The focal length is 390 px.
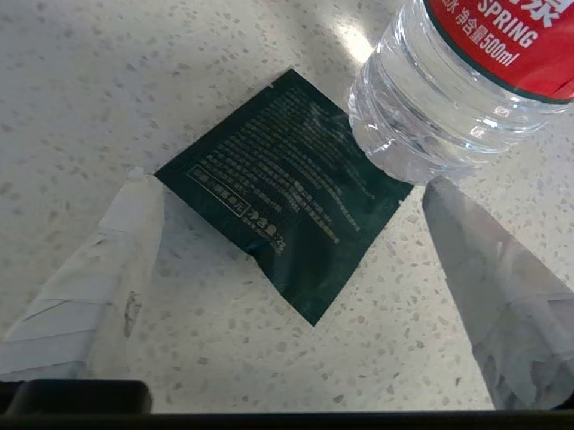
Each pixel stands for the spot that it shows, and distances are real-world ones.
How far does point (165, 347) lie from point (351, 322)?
0.06 meters

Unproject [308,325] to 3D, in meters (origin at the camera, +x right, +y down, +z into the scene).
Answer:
(0.007, 0.038, 0.134)

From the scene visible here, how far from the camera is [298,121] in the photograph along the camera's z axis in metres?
0.16

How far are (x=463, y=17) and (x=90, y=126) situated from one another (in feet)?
0.41

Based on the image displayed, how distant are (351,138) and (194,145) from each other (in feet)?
0.22

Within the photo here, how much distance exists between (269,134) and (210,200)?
3.8cm

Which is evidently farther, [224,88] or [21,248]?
[224,88]

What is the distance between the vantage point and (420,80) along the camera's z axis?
13.0cm

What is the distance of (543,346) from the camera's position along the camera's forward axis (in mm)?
73

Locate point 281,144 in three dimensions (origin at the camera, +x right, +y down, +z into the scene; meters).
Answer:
(-0.003, -0.028, 0.152)

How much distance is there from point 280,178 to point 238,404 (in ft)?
0.26

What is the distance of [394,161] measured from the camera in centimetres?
15.7

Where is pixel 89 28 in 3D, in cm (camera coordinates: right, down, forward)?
(-8.1, -7.6, 15.1)

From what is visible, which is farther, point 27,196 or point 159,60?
point 159,60

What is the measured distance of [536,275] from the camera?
0.09 meters

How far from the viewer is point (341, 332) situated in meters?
0.14

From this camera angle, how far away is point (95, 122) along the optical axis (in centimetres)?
13.7

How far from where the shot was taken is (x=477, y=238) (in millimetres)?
96

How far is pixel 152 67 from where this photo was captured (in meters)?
0.15

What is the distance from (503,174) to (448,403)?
108mm

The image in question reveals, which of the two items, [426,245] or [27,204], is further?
[426,245]
